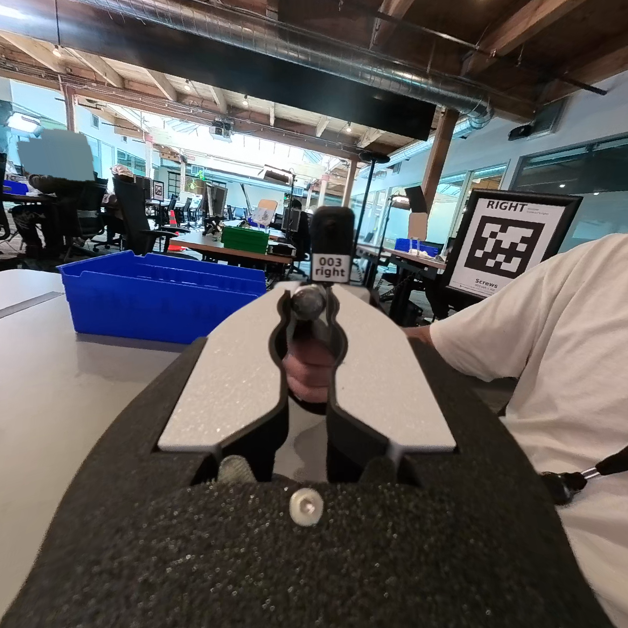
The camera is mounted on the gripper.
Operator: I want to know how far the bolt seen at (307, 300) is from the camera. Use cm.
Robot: 13.3 cm
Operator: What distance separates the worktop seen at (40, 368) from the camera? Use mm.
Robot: 337 mm
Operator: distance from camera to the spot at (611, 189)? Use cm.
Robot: 307.8 cm
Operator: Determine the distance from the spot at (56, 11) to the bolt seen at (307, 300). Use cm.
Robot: 526.1 cm
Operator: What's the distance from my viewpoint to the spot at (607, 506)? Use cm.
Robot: 28.8 cm
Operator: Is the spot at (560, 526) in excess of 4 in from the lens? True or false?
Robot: False
